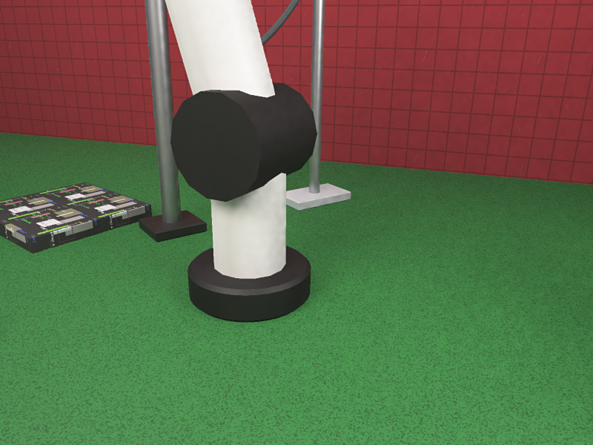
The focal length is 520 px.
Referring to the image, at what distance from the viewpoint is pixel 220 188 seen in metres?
0.457

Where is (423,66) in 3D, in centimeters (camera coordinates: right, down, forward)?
(24.3, -29.9, 98.7)

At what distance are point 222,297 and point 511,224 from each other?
0.477 meters

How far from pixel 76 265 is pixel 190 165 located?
0.779ft

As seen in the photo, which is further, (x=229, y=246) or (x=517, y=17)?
(x=517, y=17)

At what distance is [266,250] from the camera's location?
0.496m

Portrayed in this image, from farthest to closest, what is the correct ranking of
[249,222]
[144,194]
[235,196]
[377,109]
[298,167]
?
[377,109] → [144,194] → [298,167] → [249,222] → [235,196]

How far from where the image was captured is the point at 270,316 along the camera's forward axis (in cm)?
49.0

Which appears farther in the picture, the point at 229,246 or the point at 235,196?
the point at 229,246

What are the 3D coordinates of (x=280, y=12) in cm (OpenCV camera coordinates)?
(-3.2, -42.3, 104.0)

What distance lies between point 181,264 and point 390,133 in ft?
1.944

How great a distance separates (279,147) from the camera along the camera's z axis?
0.450 metres

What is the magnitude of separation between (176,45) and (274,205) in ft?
2.582

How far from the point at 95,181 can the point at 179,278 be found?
0.457m

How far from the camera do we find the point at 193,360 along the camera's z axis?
0.433m

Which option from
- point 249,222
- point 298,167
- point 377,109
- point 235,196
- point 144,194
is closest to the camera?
point 235,196

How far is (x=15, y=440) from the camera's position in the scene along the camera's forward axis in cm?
34.7

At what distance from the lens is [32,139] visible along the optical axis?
129.0 cm

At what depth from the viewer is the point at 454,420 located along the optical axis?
0.370m

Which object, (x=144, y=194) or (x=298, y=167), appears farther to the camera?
(x=144, y=194)

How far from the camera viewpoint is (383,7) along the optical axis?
0.975m

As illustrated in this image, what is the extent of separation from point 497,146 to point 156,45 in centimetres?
67.1

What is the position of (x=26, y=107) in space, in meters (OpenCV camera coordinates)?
(-0.694, -0.294, 1.324)
